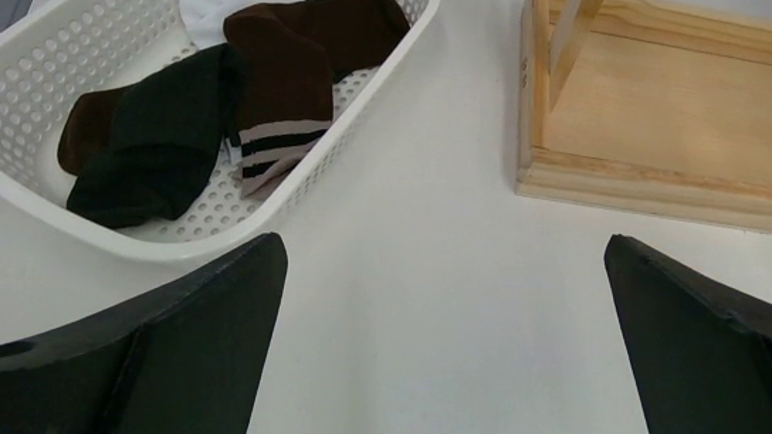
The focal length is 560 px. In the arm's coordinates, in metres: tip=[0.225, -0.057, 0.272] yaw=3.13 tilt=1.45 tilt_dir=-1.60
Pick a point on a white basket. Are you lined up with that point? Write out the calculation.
White basket: at (111, 29)
Going straight down, the gripper lands at: (392, 423)
Offset right in the picture ≈ -0.253 m
Offset up in the picture ≈ 0.283 m
Picture right, in the arm's axes = (cos(yaw), sin(yaw)) = (cos(3.13), sin(3.13)) = (-1.000, 0.012)
Picture up, in the arm's axes = (-sin(yaw), cos(yaw)) = (-0.012, -1.000)
Move = offset right × picture right + offset up × picture up = -0.253 × (-1.000, 0.012) + 0.283 × (-0.012, -1.000) = (0.250, -0.286) m
Target = tip + move = (0.225, -0.057) + (0.250, -0.286) = (0.475, -0.343) m
Distance to move = √(0.250² + (-0.286)²) = 0.380 m
Lined up (within 0.02 m)? 0.380 ≥ 0.02, so no
